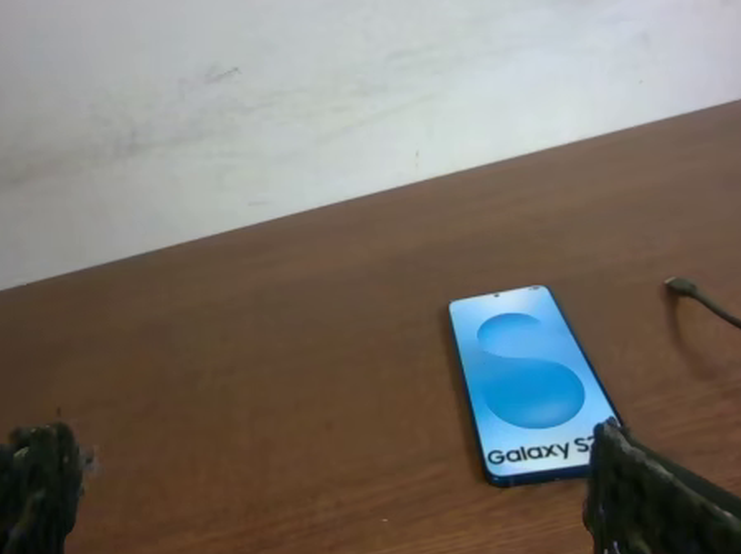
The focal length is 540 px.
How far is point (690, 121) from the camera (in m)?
0.602
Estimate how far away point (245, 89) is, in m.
0.559
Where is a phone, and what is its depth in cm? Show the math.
Pixel: (538, 403)
Edges: (470, 398), (592, 372)
Apparent size = √((592 - 470)² + (398 - 372)²) = 125 px
Physical size ≈ 7.3 cm
Distance = focal length · physical size / apparent size = 540 · 7.3 / 125 = 31.5 cm
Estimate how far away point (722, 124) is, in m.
0.579
